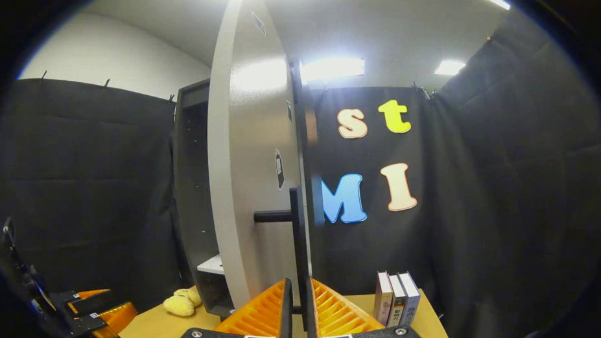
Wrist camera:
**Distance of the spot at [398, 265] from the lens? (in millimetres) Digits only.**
894

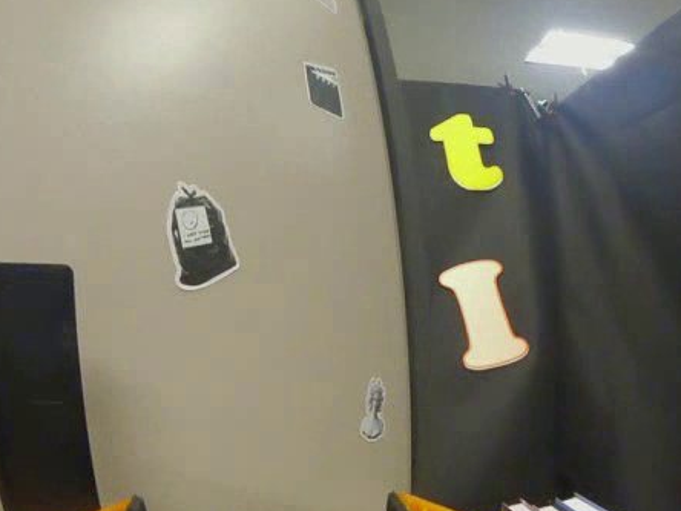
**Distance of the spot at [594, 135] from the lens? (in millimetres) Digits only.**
1123

